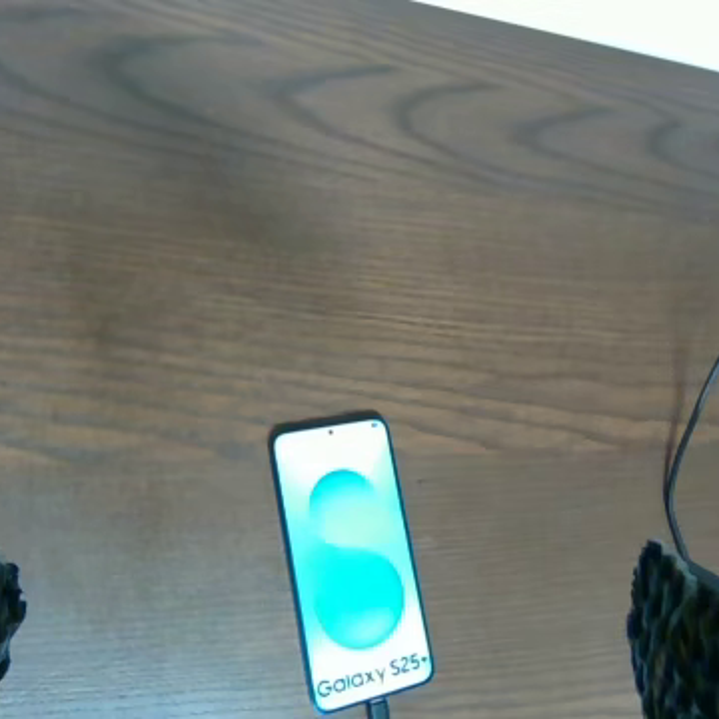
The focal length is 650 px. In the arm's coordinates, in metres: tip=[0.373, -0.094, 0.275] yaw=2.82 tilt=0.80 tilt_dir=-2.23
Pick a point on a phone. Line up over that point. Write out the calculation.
Phone: pixel (350, 556)
Going straight down, the gripper lands at: (153, 561)
Offset right in the image ≈ 0.110 m
Offset up in the image ≈ 0.005 m
Image right, in the arm's axes = (cos(yaw), sin(yaw)) = (cos(2.82), sin(2.82)) = (-0.949, 0.316)
Image up, in the arm's axes = (-sin(yaw), cos(yaw)) = (-0.316, -0.949)
Move = offset right × image right + offset up × image up = 0.110 × (-0.949, 0.316) + 0.005 × (-0.316, -0.949) = (-0.106, 0.030) m
Target = tip + move = (0.373, -0.094) + (-0.106, 0.030) = (0.267, -0.064) m
Distance to move = √((-0.106)² + 0.030²) = 0.110 m
Lined up to begin with (within 0.02 m)? 0.110 ≥ 0.02, so no
